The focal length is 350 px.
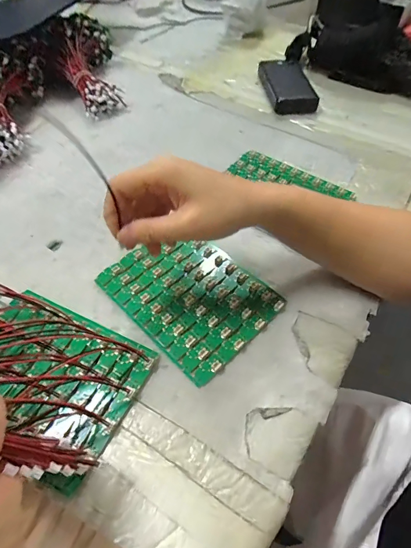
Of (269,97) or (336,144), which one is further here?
(269,97)

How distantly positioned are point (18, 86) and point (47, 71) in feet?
0.18

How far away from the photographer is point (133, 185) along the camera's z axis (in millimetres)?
268

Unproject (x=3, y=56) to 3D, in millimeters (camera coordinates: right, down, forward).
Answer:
(-311, -335, 538)

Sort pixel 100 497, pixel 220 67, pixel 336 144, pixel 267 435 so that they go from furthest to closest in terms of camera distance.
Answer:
pixel 220 67, pixel 336 144, pixel 267 435, pixel 100 497

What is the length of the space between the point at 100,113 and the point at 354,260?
461 millimetres

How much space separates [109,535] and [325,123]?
0.58 m

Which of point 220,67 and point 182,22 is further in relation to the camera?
point 182,22

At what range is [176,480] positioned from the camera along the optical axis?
0.27 metres

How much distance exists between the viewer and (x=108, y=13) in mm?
835

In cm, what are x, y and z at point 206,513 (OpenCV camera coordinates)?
(0.1, 17.6, 25.6)

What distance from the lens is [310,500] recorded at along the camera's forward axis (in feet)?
1.50

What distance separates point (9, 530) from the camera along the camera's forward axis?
6.81 inches

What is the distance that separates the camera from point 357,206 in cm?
32.4

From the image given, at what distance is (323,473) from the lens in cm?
46.8

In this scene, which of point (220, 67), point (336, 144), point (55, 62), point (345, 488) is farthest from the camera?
point (220, 67)

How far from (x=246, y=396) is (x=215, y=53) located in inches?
26.41

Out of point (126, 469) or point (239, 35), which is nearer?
point (126, 469)

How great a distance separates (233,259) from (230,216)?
11.9 cm

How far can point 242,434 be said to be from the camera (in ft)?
0.94

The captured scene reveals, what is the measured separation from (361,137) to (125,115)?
0.37 m

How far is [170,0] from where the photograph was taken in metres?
0.84

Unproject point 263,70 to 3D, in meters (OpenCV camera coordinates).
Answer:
(0.104, -0.367, 0.632)
